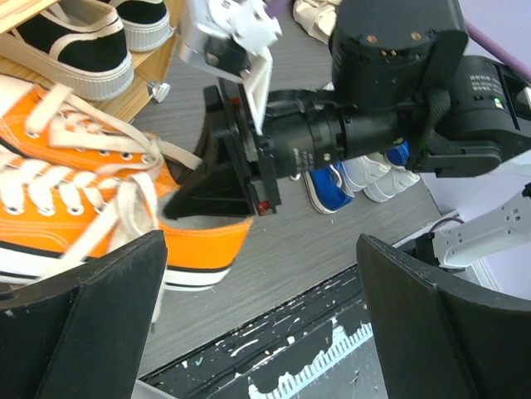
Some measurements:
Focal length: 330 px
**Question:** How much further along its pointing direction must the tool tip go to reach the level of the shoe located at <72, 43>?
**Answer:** about 24.2 centimeters

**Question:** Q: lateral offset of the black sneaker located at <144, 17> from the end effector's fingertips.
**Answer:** left: 14.2 centimeters

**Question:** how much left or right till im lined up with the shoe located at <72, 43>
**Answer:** left: 19.2 centimeters

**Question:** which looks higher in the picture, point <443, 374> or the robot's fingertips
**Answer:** the robot's fingertips

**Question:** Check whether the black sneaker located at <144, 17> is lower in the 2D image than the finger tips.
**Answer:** no

